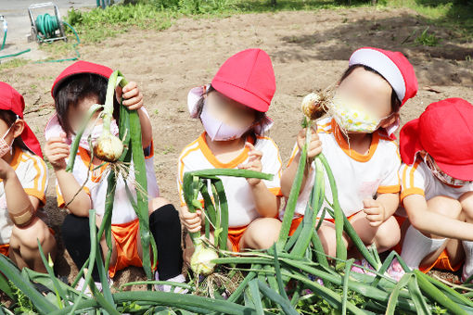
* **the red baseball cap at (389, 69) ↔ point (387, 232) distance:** 0.51 metres
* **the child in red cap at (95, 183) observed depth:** 2.06 metres
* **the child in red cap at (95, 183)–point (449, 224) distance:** 1.08 metres
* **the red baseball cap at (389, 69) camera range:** 1.95 metres
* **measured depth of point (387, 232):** 2.08 metres
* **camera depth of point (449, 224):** 1.97 metres
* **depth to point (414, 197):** 2.03 metres
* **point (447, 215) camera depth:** 2.03 metres
